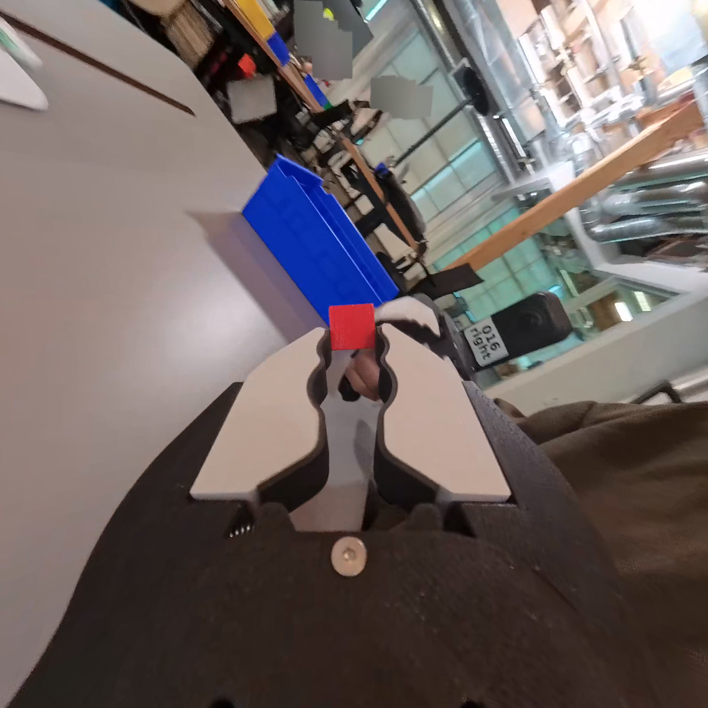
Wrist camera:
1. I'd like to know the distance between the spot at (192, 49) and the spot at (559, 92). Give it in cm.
It comes to 419 cm.
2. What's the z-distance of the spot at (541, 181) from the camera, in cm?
That's 379 cm.
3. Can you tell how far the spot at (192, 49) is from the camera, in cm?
The camera is 294 cm from the spot at (192, 49).
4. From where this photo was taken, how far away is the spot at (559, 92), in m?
I'd say 3.65 m.
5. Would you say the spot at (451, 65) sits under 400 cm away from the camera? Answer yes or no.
no
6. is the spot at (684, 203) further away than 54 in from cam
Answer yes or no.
yes
